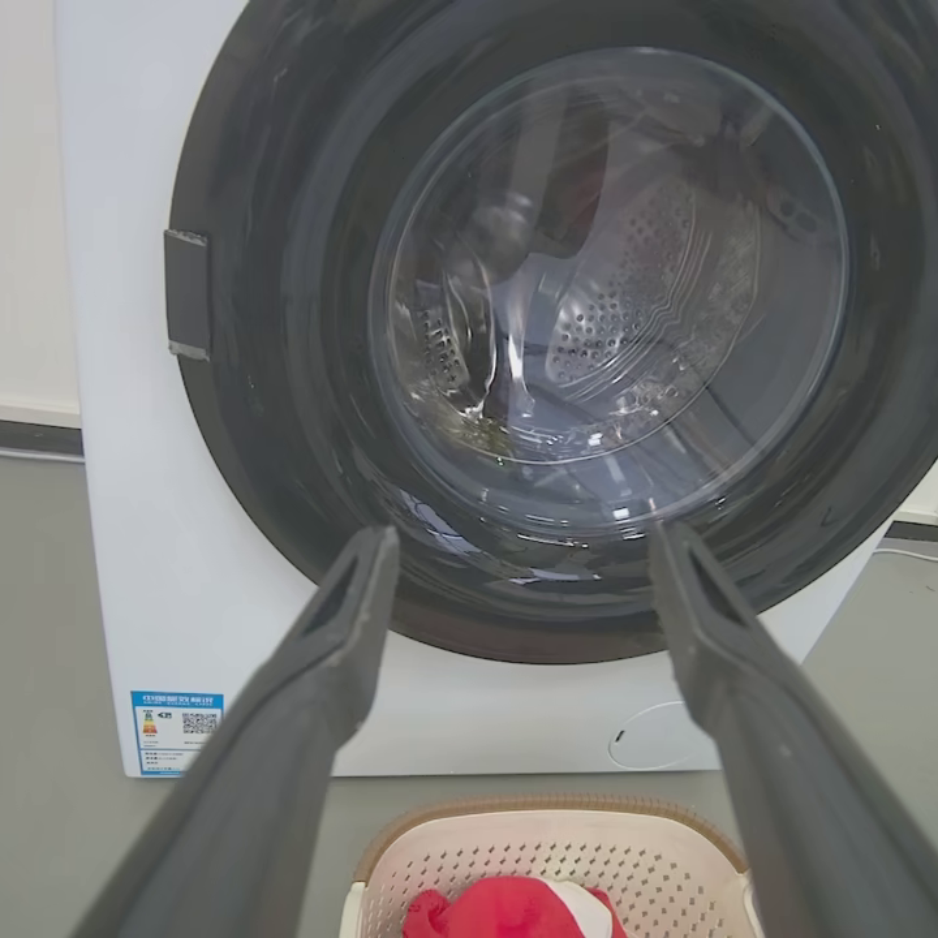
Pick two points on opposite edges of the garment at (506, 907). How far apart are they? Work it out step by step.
True size: about 15.6 cm
Opposite edges: (409, 907), (611, 907)
Size in pixels = 611 - 409 = 202 px
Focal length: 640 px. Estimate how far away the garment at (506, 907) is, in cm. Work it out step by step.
Depth = focal length * true size / size in pixels = 640 * 15.6 / 202 = 49.4 cm
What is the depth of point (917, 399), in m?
0.417
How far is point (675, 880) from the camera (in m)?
0.500
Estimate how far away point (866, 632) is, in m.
0.984
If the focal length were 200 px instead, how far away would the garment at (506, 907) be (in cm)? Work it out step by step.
Depth = focal length * true size / size in pixels = 200 * 15.6 / 202 = 15.4 cm
